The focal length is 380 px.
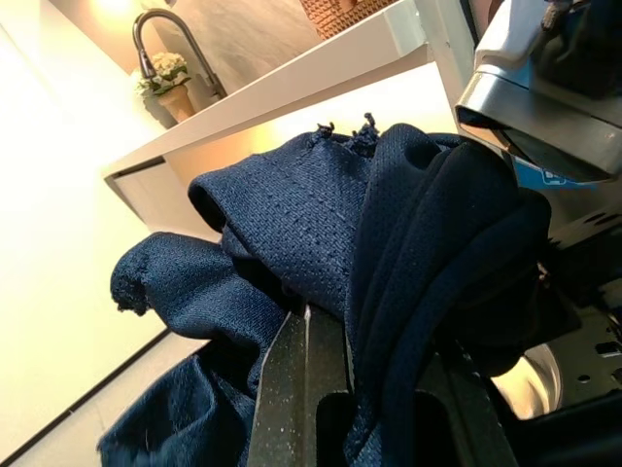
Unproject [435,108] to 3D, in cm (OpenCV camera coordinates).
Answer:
(11.7, -11.9, 35.0)

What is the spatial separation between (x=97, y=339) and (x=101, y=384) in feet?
0.639

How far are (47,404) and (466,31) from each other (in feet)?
5.972

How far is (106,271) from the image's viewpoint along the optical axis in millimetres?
1554

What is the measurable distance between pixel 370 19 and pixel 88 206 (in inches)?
59.28

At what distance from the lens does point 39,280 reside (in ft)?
4.626

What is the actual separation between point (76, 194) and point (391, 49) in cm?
151.2

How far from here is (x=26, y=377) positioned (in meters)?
1.413

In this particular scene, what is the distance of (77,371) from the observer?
1.519 meters

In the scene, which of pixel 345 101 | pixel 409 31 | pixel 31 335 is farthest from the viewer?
pixel 31 335

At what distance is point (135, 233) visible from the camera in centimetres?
161.1

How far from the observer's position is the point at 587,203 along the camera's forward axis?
1.055ft

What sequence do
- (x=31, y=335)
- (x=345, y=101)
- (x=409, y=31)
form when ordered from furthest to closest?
1. (x=31, y=335)
2. (x=345, y=101)
3. (x=409, y=31)

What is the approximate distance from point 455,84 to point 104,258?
5.138 ft

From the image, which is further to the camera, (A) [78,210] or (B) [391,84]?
(A) [78,210]

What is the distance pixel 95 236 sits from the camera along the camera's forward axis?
151.9cm

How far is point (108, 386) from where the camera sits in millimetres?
1576

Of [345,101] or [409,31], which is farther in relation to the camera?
[345,101]

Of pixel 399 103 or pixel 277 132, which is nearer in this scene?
pixel 399 103

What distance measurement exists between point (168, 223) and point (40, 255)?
1.719ft

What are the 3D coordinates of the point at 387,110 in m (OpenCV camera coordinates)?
(0.079, -0.128, 0.385)

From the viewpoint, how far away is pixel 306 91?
1.295ft

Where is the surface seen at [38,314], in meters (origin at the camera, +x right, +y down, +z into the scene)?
(-1.016, 0.290, 1.419)
